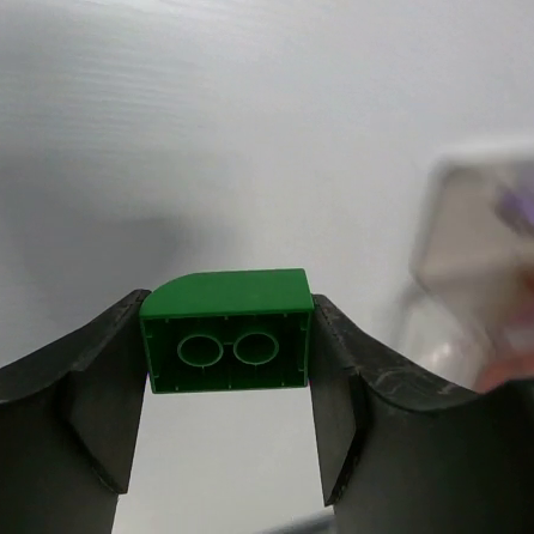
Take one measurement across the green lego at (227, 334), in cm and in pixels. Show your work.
Real size ≈ 3.5 cm
Edges: (225, 272), (229, 391)
Size in the image = √((229 - 225)² + (391 - 272)²) = 119 px
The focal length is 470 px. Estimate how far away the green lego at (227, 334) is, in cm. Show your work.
Distance from the camera = focal length · real size / size in the image = 470 · 3.5 / 119 = 13.8 cm
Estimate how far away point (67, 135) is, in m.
0.174
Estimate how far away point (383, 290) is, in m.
0.282
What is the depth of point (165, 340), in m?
0.133
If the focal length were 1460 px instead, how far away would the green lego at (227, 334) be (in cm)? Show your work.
Distance from the camera = focal length · real size / size in the image = 1460 · 3.5 / 119 = 42.9 cm
